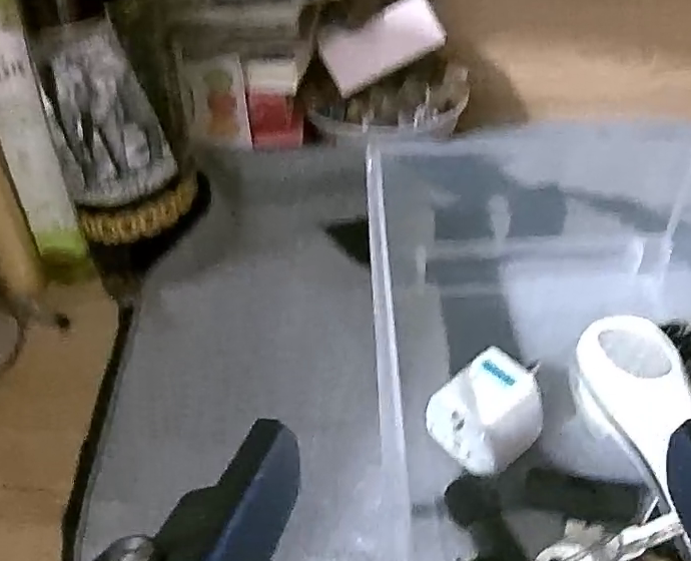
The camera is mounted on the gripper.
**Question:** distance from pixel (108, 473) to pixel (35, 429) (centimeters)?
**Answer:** Measured in 3D, the distance from pixel (108, 473) to pixel (35, 429) is 6.3cm.

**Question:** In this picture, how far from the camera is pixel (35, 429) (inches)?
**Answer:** The range from the camera to pixel (35, 429) is 10.9in.

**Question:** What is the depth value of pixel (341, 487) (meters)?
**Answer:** The depth of pixel (341, 487) is 0.232m.

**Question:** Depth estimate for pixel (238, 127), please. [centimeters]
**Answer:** Relative to the camera, pixel (238, 127) sits at a depth of 35.0cm.

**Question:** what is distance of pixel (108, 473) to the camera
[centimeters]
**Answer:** In this image, the depth of pixel (108, 473) is roughly 24.5cm.

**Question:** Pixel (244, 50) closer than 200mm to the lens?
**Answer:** no

